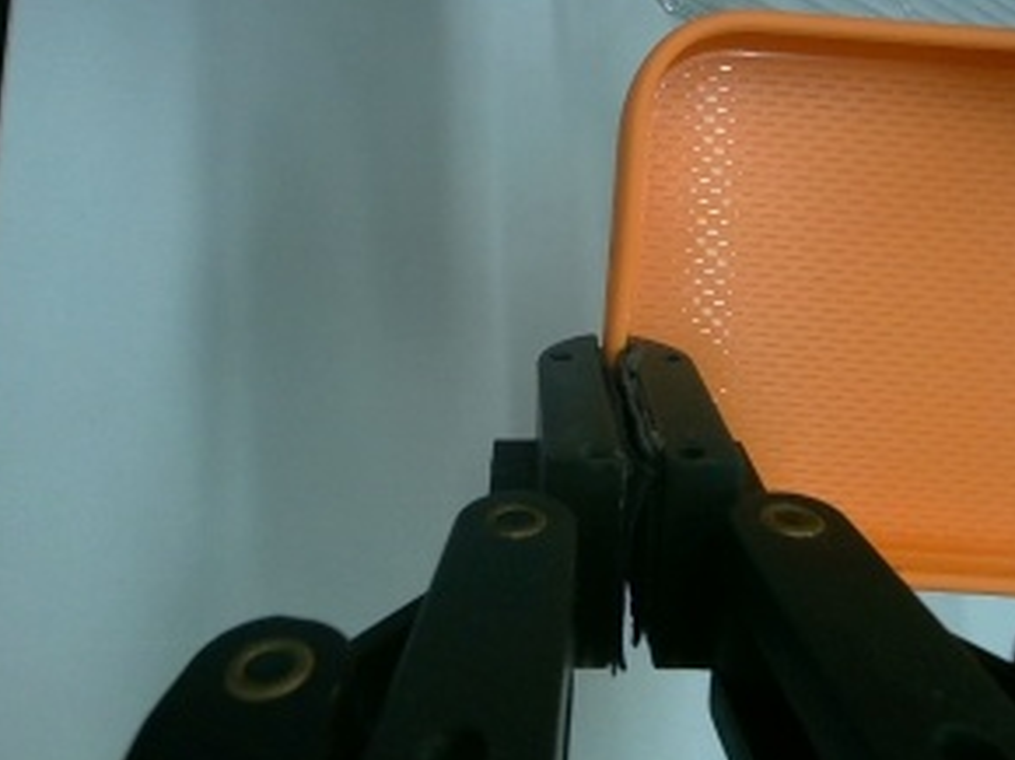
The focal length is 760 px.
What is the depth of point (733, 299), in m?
0.097
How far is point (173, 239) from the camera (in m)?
0.148
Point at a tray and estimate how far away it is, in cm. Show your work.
Pixel: (967, 302)
Endpoints: (936, 584), (974, 29)
Apparent size = √((974 − 936)² + (584 − 29)²) = 556 px
Actual size ≈ 7.3 cm
Distance = focal length × actual size / apparent size = 760 × 7.3 / 556 = 10.0 cm
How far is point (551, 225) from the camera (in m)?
0.194
